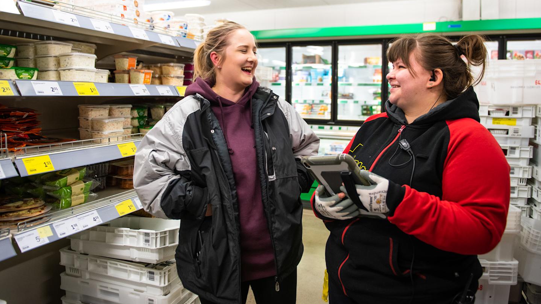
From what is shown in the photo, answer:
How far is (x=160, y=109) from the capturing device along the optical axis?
2.98 m

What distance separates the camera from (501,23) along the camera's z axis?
16.2 ft

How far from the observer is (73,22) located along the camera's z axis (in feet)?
6.29

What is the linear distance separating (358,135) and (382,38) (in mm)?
4490

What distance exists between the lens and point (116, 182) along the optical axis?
270cm

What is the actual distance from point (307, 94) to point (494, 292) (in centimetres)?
495

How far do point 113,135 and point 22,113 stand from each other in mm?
506

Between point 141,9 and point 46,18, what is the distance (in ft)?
3.18

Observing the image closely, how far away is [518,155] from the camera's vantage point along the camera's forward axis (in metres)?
3.06

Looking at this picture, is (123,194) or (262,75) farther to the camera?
(262,75)

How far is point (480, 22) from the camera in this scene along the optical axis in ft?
16.6

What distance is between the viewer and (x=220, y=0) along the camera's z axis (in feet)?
23.9

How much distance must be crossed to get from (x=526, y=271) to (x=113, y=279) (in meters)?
2.51

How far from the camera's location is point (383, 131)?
1551 millimetres

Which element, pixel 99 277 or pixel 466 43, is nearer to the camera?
pixel 466 43

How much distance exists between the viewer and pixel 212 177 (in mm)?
1537

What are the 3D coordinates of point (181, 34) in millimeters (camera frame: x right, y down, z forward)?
(-655, -869, 2946)

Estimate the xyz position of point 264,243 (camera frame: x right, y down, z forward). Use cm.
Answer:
(-2, 37, 163)

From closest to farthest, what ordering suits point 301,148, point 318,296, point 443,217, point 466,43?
point 443,217 → point 466,43 → point 301,148 → point 318,296

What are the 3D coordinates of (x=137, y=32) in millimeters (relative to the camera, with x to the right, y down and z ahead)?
(-777, -701, 2328)

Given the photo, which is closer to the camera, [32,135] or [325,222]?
[325,222]

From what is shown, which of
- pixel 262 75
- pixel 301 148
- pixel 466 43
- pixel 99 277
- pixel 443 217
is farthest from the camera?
pixel 262 75

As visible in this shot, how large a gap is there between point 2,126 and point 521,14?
698cm
